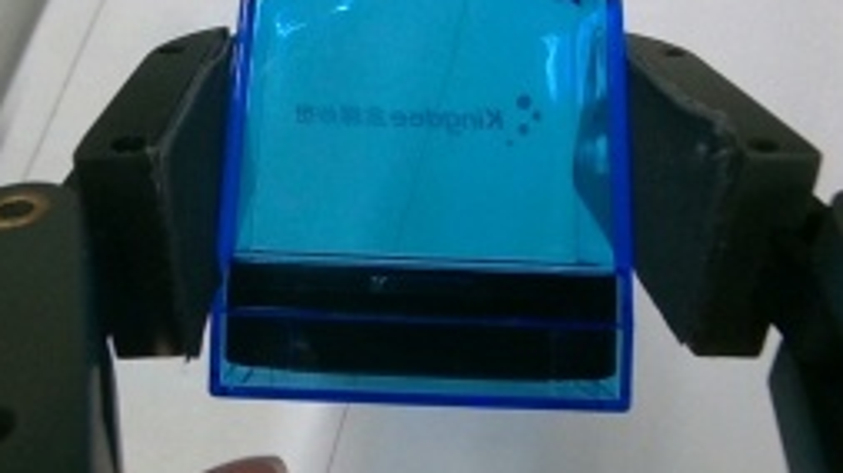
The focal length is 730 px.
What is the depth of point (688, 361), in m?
0.17
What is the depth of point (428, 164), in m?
0.09
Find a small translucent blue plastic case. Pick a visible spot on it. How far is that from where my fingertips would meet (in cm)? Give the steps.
Where the fingertips would meet: pixel (398, 125), depth ~ 10.8 cm
Small translucent blue plastic case: pixel (428, 218), depth ~ 8.6 cm
Ahead = object depth - fingertip depth = 8.6 - 10.8 = -2.2 cm
Right of the fingertips ~ 0.3 cm
Down from the fingertips ~ 1.2 cm
Straight-line distance = sqrt(ahead**2 + right**2 + down**2) = sqrt((-2.2)**2 + 0.3**2 + 1.2**2) = 2.5 cm
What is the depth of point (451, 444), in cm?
16.2
